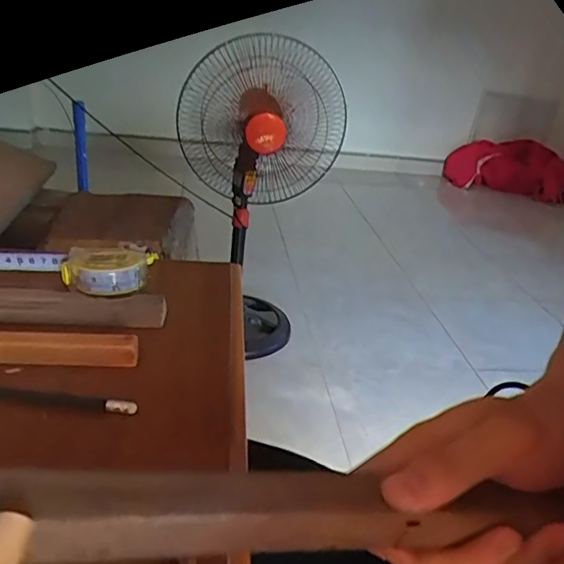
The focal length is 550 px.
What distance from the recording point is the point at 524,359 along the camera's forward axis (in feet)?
5.818

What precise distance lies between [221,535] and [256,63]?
4.003 feet

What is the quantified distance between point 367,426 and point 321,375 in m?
0.205

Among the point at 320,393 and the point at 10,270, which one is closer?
the point at 10,270

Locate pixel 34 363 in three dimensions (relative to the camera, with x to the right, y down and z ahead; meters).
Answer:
(-0.175, 0.057, 0.389)

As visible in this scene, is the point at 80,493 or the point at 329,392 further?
the point at 329,392

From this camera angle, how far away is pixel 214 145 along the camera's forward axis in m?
1.453

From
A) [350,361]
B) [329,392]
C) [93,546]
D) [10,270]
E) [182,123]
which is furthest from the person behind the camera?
[350,361]

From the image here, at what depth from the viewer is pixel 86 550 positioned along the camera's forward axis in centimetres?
20.3

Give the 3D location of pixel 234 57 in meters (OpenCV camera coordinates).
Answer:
(-0.106, -0.500, 1.231)

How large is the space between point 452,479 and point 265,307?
59.13 inches

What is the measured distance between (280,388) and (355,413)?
0.210 m

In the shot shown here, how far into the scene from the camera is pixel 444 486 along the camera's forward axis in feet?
0.752

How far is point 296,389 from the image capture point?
150.1cm

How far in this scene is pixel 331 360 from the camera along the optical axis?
1607mm

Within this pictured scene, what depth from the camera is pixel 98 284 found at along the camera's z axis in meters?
0.465

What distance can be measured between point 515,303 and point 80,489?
2040 millimetres

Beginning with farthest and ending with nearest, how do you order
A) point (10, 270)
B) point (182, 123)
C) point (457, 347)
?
1. point (457, 347)
2. point (182, 123)
3. point (10, 270)

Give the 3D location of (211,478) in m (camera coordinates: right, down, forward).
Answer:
(-0.029, 0.080, 0.224)

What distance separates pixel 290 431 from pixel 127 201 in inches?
28.65

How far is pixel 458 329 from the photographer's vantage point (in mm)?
1844

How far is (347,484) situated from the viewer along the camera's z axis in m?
0.238

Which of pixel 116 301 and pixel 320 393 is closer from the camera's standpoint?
pixel 116 301
